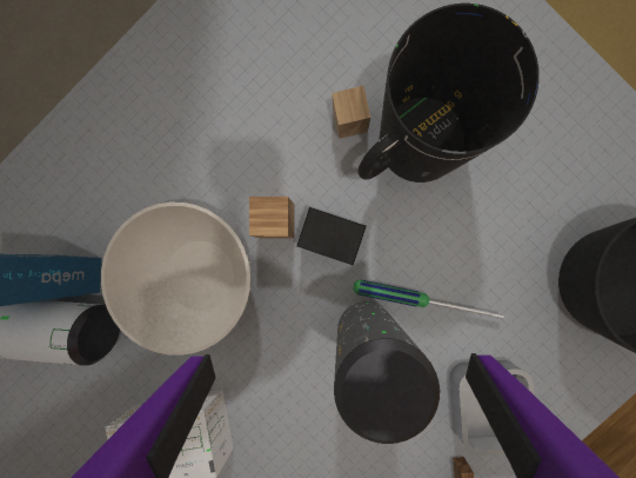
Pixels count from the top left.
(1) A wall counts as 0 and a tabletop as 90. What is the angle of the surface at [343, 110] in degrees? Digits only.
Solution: 90
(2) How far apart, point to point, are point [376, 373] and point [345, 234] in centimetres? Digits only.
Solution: 13
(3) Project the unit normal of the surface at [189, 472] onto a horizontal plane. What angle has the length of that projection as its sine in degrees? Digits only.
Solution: 0
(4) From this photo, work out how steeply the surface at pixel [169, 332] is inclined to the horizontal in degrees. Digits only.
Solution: 61
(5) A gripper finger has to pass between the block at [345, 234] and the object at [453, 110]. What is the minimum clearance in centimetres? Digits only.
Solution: 3
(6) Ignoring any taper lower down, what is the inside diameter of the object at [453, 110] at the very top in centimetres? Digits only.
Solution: 9
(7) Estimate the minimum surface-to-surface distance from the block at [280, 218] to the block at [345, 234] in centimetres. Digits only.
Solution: 1
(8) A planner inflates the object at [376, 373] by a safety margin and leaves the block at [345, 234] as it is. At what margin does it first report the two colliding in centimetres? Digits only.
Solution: 4
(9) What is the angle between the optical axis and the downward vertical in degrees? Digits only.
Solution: 6
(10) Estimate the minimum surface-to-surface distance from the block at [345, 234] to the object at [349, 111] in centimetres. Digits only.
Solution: 7
